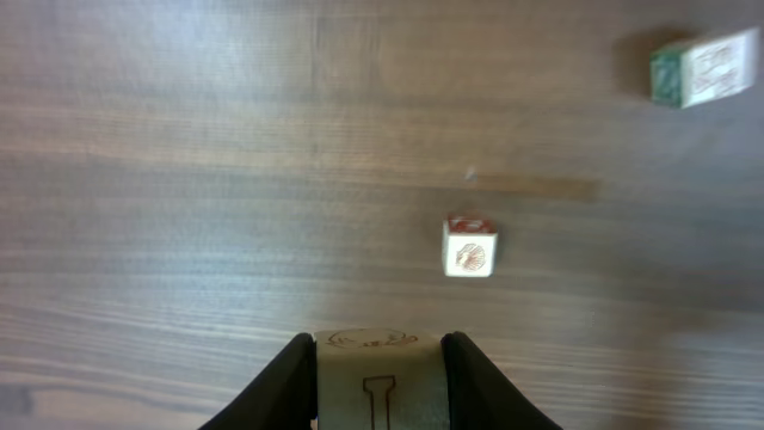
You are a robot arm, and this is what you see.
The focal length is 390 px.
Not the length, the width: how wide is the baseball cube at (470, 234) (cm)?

~3.3 centimeters.

